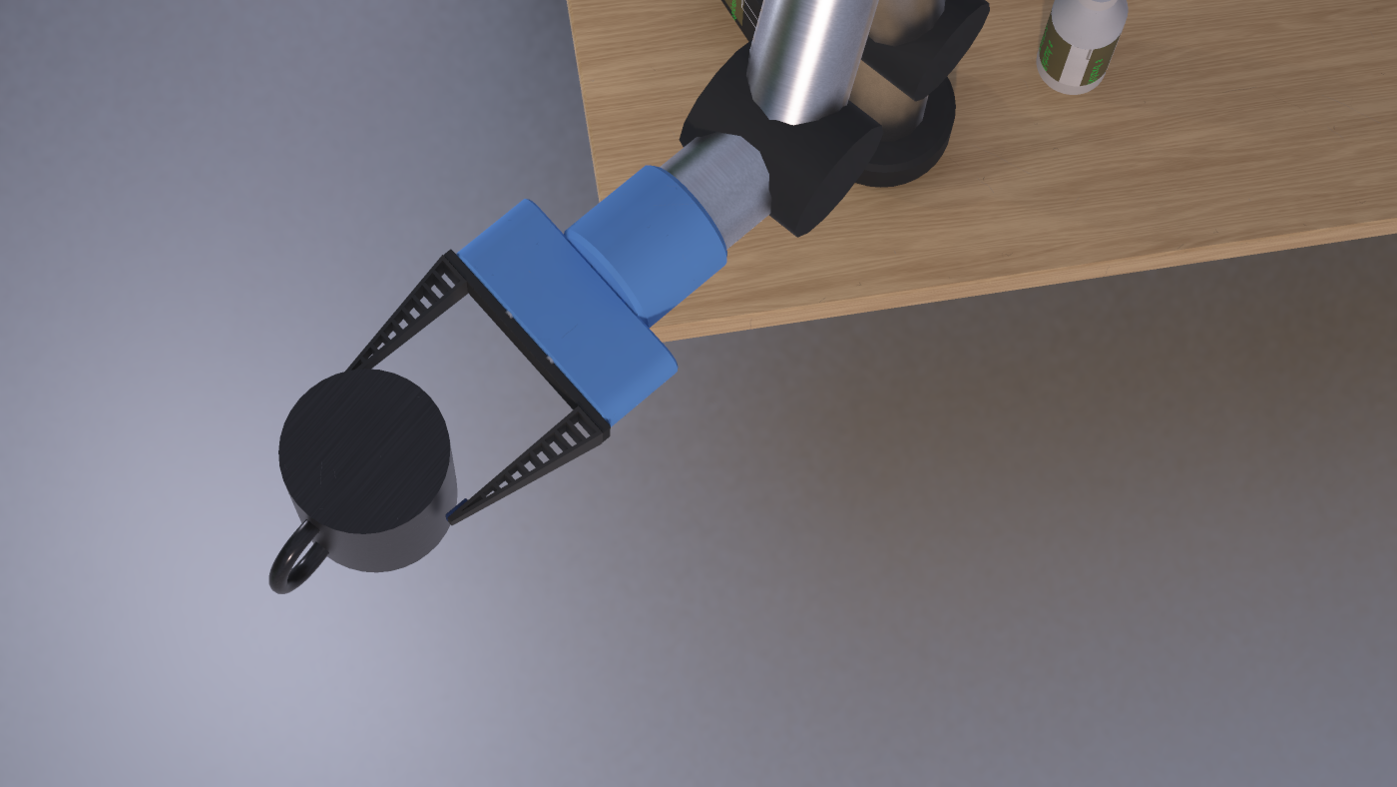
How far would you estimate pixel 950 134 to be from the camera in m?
1.83

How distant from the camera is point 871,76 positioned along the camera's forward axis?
1724mm

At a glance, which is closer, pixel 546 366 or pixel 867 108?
pixel 546 366

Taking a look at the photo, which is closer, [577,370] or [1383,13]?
[577,370]

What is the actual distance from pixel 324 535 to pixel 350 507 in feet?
0.11

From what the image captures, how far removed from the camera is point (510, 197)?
2596 millimetres

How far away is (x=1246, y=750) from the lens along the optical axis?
243.8cm

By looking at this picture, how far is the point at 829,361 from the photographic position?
8.362ft

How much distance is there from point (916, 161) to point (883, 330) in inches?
29.68

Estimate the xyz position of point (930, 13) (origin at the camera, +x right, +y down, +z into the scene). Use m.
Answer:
(0.144, -0.235, 1.616)

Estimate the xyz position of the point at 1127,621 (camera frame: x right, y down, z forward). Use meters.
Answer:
(0.407, 0.216, 2.474)

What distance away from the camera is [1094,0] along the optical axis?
174.9 centimetres

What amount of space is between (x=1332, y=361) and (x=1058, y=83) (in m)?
0.81

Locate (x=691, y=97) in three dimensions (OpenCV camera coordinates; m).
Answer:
(-0.005, -0.211, 1.861)

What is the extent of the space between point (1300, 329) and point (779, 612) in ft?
1.94

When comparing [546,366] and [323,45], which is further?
[323,45]

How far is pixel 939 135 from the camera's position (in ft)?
5.96

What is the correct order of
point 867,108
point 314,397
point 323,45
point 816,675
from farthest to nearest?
point 323,45
point 816,675
point 867,108
point 314,397

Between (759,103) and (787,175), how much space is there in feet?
0.14

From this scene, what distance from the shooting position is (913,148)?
5.951 feet

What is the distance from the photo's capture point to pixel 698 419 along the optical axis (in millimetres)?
2528

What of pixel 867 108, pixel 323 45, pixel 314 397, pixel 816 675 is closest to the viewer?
pixel 314 397

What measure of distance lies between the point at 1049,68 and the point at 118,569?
3.577ft
